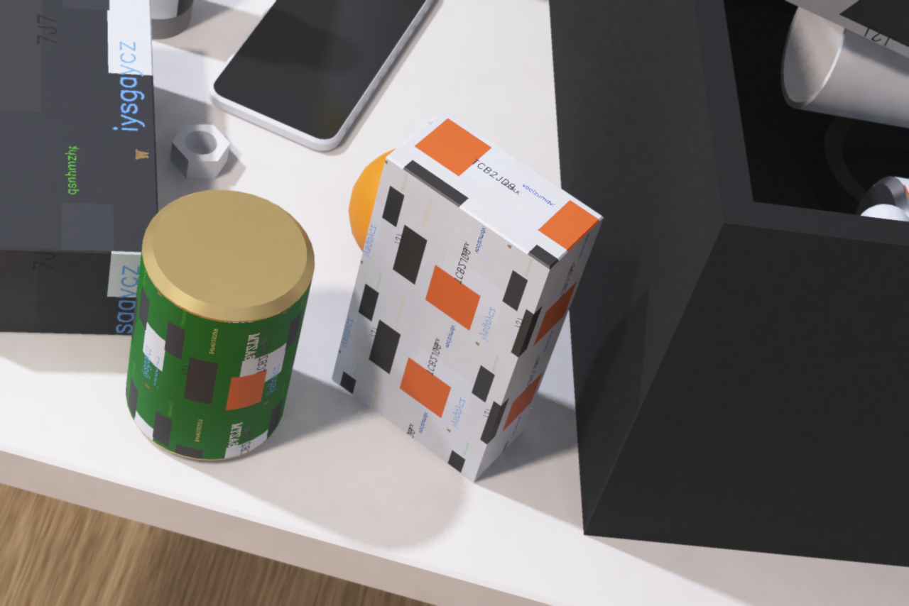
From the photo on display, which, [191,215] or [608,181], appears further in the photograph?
[608,181]

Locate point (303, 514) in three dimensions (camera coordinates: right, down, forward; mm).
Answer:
(-68, 96, 896)

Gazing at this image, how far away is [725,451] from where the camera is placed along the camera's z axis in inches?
34.22

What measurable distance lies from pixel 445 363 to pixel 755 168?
289 millimetres

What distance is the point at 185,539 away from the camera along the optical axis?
1707 mm

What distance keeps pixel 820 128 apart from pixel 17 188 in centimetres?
46.8

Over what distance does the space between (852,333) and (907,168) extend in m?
0.340

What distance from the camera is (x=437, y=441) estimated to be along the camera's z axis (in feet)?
3.030

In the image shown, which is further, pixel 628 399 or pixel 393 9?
pixel 393 9

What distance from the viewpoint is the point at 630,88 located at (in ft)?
3.050

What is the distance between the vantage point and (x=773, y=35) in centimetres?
117.2

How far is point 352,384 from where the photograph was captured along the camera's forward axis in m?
0.939

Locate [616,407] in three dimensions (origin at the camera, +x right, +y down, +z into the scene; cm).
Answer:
(7.3, 4.7, 88.5)

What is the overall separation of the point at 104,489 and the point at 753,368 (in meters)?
0.298

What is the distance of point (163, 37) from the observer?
1072mm

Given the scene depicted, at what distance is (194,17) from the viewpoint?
3.573 ft

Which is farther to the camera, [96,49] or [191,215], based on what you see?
[96,49]
